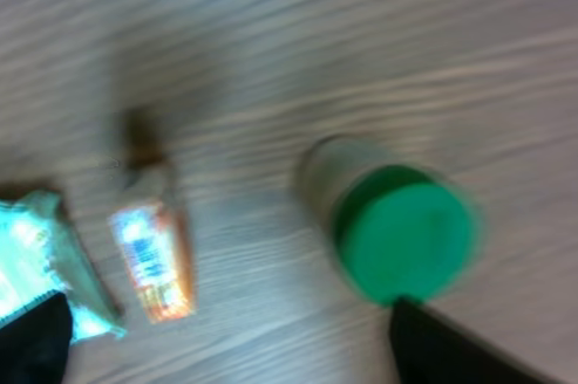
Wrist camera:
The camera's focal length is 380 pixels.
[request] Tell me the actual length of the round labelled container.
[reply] 10.6 centimeters
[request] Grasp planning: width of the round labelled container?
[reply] 5.7 centimeters
